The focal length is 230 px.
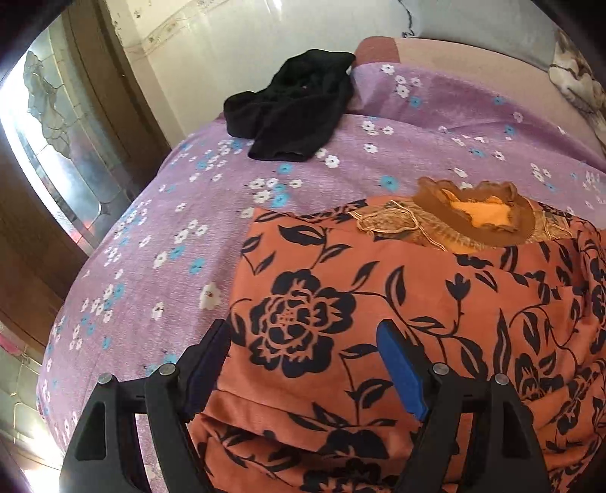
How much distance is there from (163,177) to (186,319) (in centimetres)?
43.3

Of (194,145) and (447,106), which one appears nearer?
(447,106)

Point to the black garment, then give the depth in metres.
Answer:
(292, 110), 0.340 metres

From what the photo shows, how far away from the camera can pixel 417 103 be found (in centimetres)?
31.7

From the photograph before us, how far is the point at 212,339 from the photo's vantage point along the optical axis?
92 mm

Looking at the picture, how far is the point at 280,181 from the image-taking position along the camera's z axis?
30.9cm

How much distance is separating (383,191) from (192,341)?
0.25m

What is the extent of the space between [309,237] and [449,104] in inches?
15.25

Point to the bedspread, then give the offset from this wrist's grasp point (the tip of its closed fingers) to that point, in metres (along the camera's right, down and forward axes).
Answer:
(182, 243), offset (-0.160, -0.058, 0.149)

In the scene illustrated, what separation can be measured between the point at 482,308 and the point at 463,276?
2.8cm

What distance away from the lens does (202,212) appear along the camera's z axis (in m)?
0.31

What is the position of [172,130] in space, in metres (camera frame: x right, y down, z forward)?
(-0.596, -0.597, 0.821)

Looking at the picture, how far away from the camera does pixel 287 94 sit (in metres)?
0.39

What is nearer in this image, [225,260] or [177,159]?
[225,260]

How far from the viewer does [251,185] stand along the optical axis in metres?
0.32

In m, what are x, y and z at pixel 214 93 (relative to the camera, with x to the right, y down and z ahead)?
(-0.344, -0.656, 0.687)

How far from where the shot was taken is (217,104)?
28.70 inches

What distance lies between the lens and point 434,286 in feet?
0.47

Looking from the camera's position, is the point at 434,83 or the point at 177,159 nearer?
the point at 434,83
